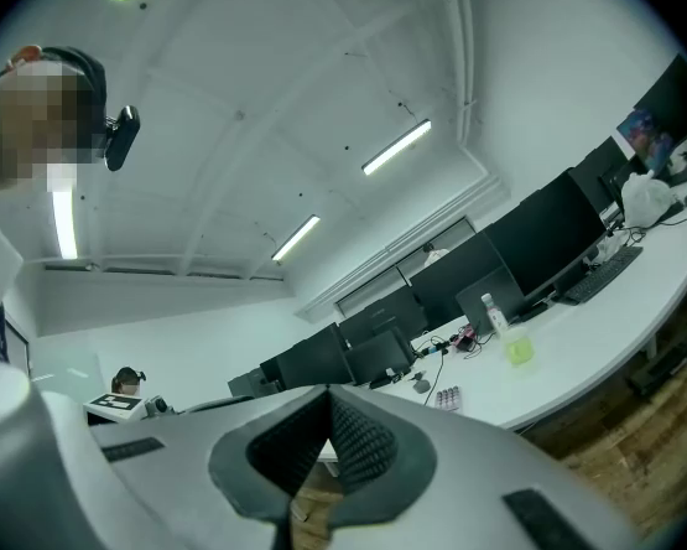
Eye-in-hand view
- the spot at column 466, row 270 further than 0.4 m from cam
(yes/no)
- yes
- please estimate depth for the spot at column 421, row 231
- I'd estimate 344.7 cm.
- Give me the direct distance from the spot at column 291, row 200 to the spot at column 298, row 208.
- approx 26.4 cm
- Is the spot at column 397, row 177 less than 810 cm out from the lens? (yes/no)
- yes
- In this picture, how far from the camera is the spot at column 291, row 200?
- Looks like 306.4 cm.
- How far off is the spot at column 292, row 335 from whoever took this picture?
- Looks like 393.9 cm.
